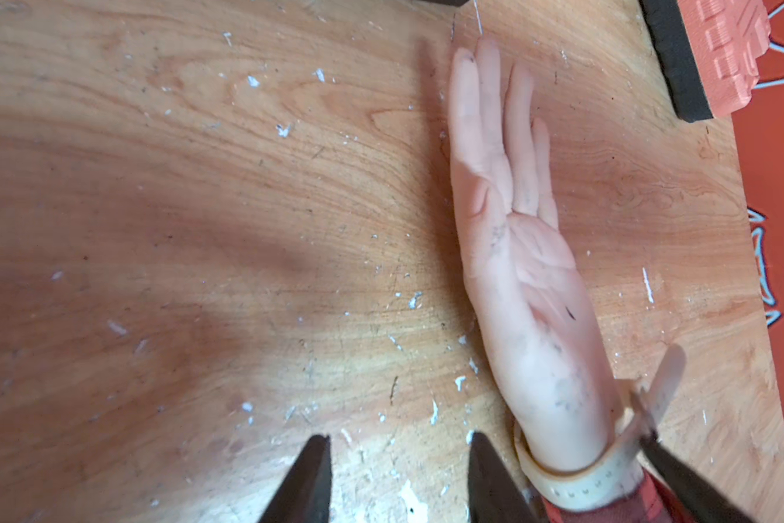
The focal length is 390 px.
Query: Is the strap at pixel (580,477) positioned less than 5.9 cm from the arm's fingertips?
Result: No.
